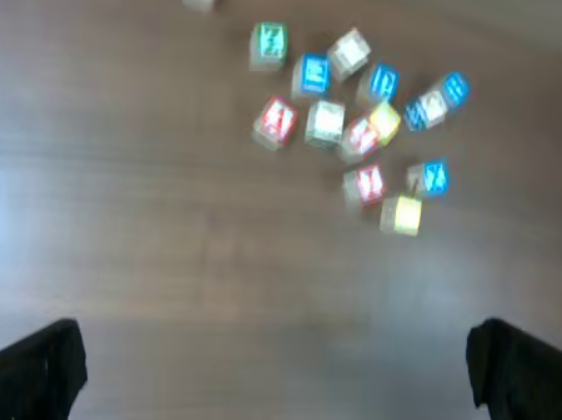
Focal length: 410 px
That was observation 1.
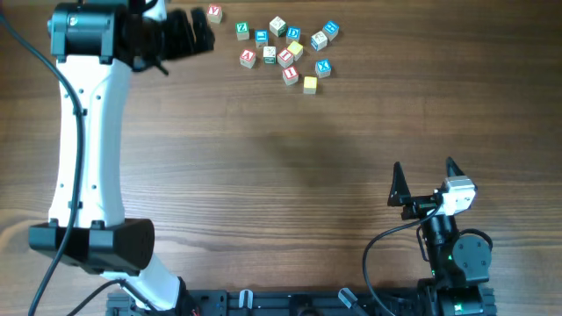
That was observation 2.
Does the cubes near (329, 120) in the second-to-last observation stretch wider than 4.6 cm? No.
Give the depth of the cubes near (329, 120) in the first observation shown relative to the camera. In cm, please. 41.1 cm.
